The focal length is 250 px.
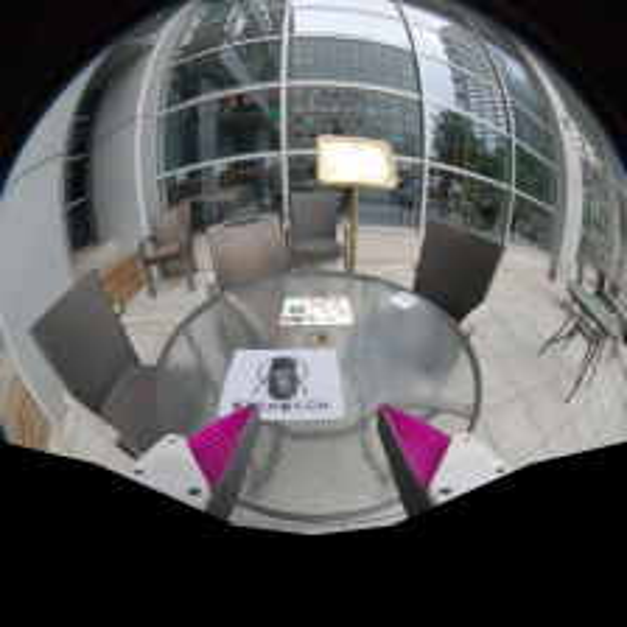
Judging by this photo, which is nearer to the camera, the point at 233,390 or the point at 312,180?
the point at 233,390

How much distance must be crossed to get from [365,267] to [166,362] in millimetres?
2774

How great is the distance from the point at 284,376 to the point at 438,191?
342.3cm

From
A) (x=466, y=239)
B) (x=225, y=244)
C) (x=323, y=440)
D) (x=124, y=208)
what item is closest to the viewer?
(x=323, y=440)

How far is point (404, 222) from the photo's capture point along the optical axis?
3.132 metres

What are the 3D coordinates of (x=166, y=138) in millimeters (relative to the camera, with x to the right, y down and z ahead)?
(-2063, -2434, 2233)

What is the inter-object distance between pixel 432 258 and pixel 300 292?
92.6cm

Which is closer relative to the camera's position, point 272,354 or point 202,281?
point 272,354

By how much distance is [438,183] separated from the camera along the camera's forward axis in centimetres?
271.6

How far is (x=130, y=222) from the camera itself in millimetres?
2400

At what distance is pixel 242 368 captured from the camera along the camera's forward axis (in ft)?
1.887

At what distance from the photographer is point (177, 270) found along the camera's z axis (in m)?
3.061

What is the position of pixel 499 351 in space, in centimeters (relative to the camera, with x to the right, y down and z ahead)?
(159.2, 33.1, 162.8)

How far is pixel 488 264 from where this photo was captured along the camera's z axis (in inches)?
41.72

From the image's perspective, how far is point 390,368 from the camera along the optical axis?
1.866 ft

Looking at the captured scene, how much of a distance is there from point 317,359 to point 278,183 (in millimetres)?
2770

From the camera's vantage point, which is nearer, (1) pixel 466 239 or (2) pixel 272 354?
(2) pixel 272 354

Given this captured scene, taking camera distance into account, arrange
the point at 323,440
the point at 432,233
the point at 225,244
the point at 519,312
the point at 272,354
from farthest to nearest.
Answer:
the point at 519,312 → the point at 225,244 → the point at 432,233 → the point at 272,354 → the point at 323,440

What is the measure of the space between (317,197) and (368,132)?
1107mm

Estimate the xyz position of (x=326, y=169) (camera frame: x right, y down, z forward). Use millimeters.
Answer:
(63, -749, 1125)

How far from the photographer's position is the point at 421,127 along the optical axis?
2.191 meters

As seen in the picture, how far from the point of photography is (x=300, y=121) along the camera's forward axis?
223.8 cm

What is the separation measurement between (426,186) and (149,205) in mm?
3642
